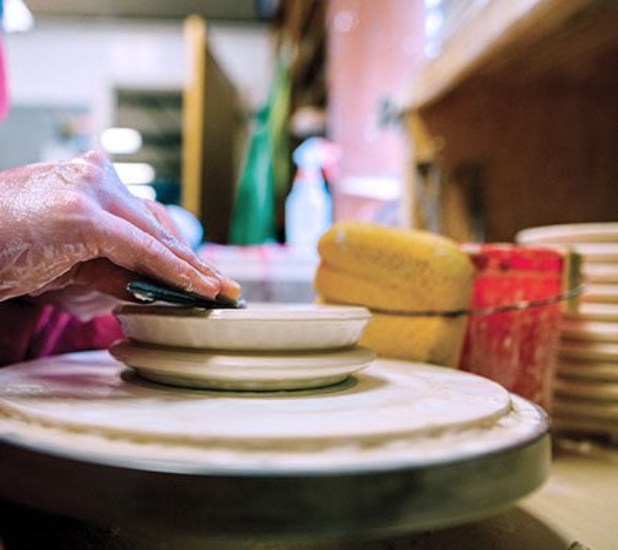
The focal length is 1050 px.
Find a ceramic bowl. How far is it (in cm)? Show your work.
Position in the image: (242, 366)
Endpoints: (110, 352), (365, 366)
Size in the image = sqrt((365 - 110)^2 + (366 - 352)^2) = 255 px
Real size: about 16.1 cm
Depth = focal length * real size / size in the image = 1050 * 16.1 / 255 = 66.3 cm
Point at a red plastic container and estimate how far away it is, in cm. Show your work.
Position in the image: (518, 329)
Endpoints: (512, 245), (518, 393)
Size in the image = sqrt((518 - 512)^2 + (393 - 245)^2) = 148 px
Real size: about 12.0 cm
Depth = focal length * real size / size in the image = 1050 * 12.0 / 148 = 85.1 cm
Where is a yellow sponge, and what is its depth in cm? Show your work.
Position in the image: (393, 268)
Endpoints: (320, 257), (471, 281)
Size in the image = sqrt((471 - 320)^2 + (281 - 257)^2) = 153 px
Real size: about 12.0 cm
Depth = focal length * real size / size in the image = 1050 * 12.0 / 153 = 82.4 cm
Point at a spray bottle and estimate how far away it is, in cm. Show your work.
Position in the image: (309, 194)
Endpoints: (302, 248), (317, 138)
Size in the image = sqrt((317 - 302)^2 + (248 - 138)^2) = 111 px
Real size: about 21.9 cm
Depth = focal length * real size / size in the image = 1050 * 21.9 / 111 = 207.2 cm
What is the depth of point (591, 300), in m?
0.875
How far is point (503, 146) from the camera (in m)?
1.186
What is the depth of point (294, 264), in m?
1.463
